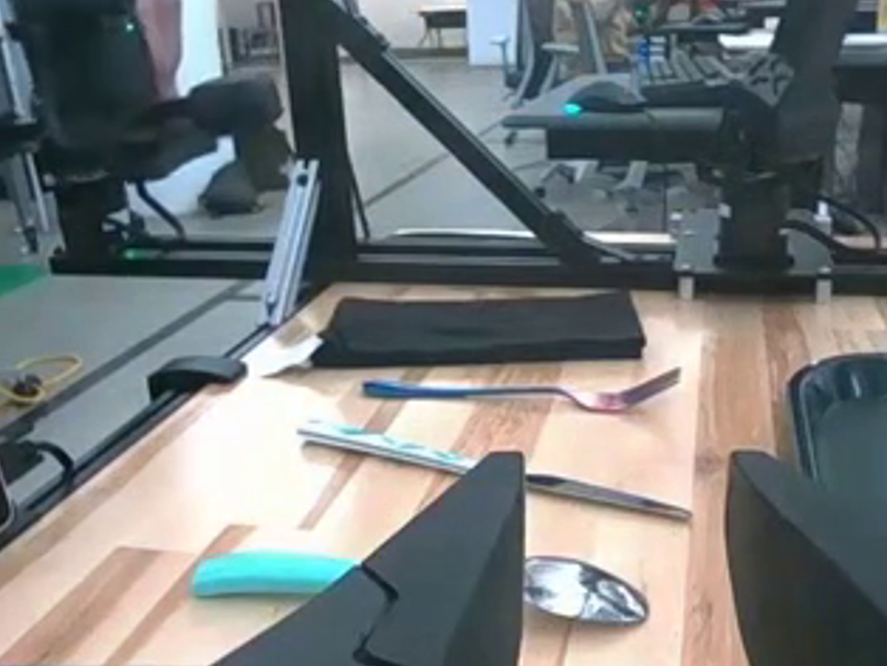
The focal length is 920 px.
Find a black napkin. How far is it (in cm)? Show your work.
Pixel: (379, 334)
Opposite edges: (322, 335), (638, 325)
Apparent span = sqrt((638 - 322)^2 + (335 - 325)^2) = 316 px
Physical span ≈ 22.4 cm
Depth = focal length * physical span / apparent span = 920 * 22.4 / 316 = 65.2 cm
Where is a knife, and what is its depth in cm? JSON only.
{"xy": [343, 436], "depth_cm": 50.9}
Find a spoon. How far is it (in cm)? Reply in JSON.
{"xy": [574, 591], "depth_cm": 37.1}
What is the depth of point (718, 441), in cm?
50.3
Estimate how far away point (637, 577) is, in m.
0.390
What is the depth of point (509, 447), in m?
0.503
